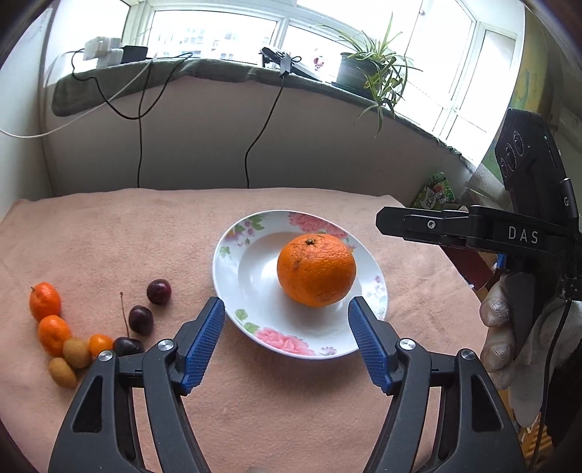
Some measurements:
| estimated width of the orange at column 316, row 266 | 7.0 cm |
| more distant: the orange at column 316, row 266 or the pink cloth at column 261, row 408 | the orange |
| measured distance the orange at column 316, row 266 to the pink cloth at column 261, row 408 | 12.4 cm |
